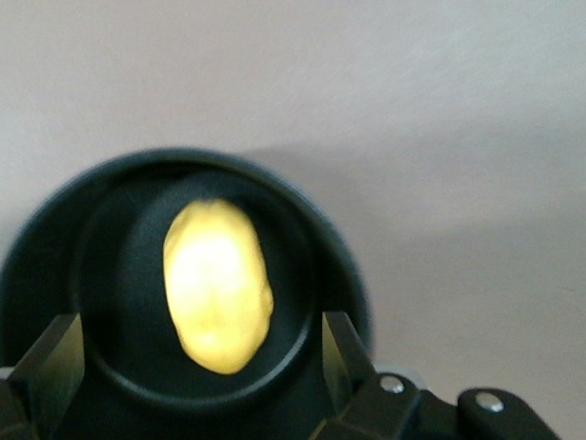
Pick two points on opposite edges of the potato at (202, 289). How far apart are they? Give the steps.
Actual size ≈ 5.5 cm
Edges: (166, 298), (267, 274)
Size in pixels = sqrt((267 - 166)^2 + (298 - 274)^2) = 104 px
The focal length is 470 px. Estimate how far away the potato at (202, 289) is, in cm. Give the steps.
Depth = focal length * actual size / size in pixels = 470 * 5.5 / 104 = 24.9 cm
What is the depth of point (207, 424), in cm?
28.7
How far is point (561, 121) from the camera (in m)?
0.290
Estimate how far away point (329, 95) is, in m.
0.293
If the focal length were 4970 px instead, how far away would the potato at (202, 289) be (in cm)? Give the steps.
Depth = focal length * actual size / size in pixels = 4970 * 5.5 / 104 = 262.8 cm
